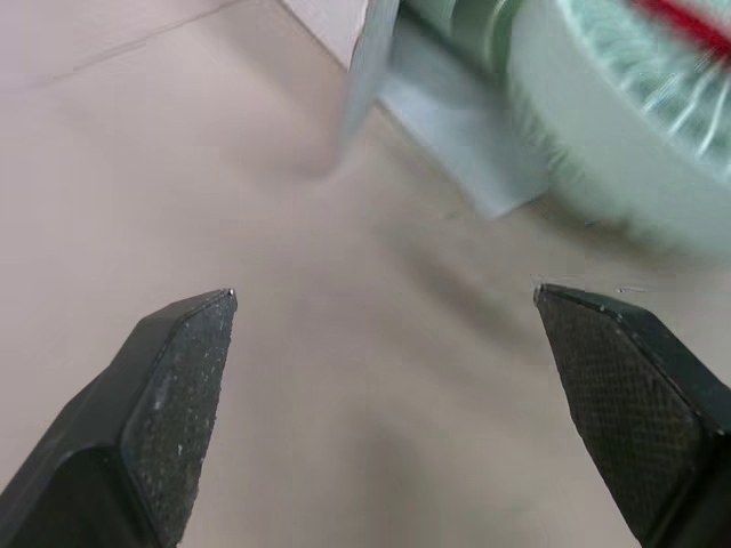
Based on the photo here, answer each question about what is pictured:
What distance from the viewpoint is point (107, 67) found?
0.20 metres

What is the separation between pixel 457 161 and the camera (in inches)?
8.00

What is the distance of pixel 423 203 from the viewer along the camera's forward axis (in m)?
0.18

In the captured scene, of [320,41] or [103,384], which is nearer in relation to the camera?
[103,384]

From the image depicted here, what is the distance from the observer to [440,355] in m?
0.14

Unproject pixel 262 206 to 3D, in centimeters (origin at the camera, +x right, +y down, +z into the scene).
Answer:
(-3.9, -2.4, 16.8)

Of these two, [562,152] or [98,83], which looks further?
[98,83]

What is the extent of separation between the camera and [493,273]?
6.72 inches

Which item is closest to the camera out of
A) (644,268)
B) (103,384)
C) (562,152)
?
(103,384)

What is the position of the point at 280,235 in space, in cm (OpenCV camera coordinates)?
(-3.1, -1.3, 16.2)

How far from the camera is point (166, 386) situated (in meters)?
0.07

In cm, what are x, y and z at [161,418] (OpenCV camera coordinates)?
(-2.9, 2.1, 6.3)

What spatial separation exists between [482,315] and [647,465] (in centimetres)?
9.3

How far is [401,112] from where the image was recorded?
21.4 cm

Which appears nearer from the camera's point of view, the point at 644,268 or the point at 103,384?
the point at 103,384

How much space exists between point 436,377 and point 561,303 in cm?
5.9

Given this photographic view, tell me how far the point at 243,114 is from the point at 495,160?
0.376ft

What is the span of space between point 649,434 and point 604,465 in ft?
0.05

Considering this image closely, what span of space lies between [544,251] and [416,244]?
0.05 metres

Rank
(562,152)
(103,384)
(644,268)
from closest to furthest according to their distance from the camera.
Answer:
(103,384), (562,152), (644,268)

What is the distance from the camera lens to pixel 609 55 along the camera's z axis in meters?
0.12

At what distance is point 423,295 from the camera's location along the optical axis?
0.523 ft

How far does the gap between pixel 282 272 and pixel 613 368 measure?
0.351ft
